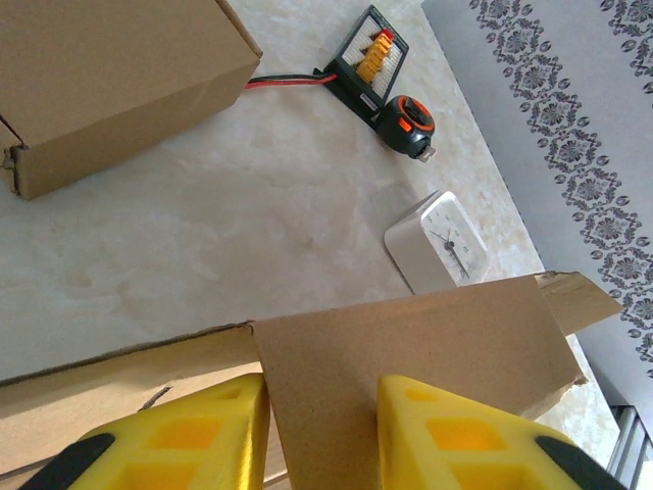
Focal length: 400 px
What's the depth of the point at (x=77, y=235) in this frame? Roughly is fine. 21cm
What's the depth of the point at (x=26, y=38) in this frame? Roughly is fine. 17cm
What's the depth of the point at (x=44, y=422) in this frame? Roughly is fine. 17cm
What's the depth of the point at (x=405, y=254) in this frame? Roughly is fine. 35cm
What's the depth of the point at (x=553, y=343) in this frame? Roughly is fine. 16cm
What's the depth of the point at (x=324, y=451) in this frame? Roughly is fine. 8cm
